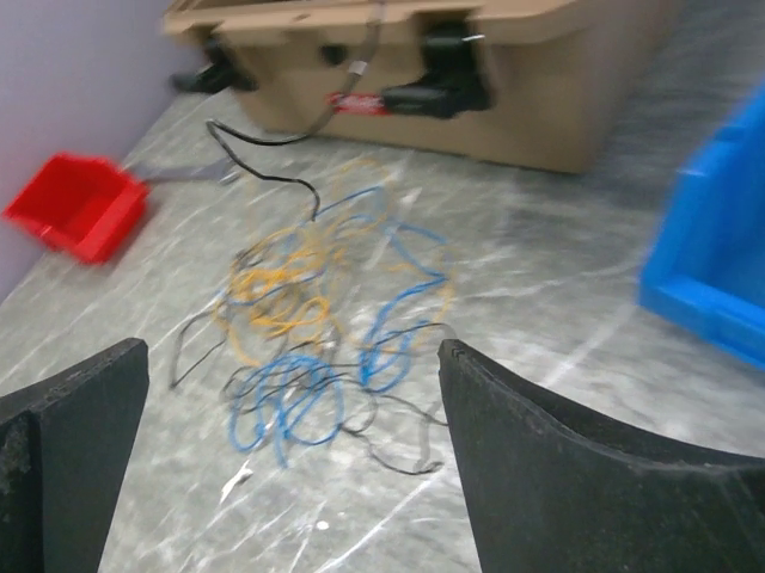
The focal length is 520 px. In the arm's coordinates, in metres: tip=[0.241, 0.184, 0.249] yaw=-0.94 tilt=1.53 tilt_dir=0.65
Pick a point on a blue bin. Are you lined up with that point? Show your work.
Blue bin: at (724, 273)
Where the gripper would land if lowered vertically: (469, 528)
Gap right in the picture ≈ 0.191 m
Gap up in the picture ≈ 0.134 m
Picture right, in the arm's axes = (cos(yaw), sin(yaw)) = (cos(-0.94), sin(-0.94)) = (0.590, -0.808)
Picture up, in the arm's axes = (-sin(yaw), cos(yaw)) = (0.808, 0.590)
Move = gap right × picture right + gap up × picture up = 0.191 × (0.590, -0.808) + 0.134 × (0.808, 0.590) = (0.221, -0.075) m
Goal = tip + move = (0.241, 0.184) + (0.221, -0.075) = (0.462, 0.109) m
Distance to move = √(0.221² + (-0.075)²) = 0.233 m
Lined up (within 0.02 m)? 0.233 ≥ 0.02, so no
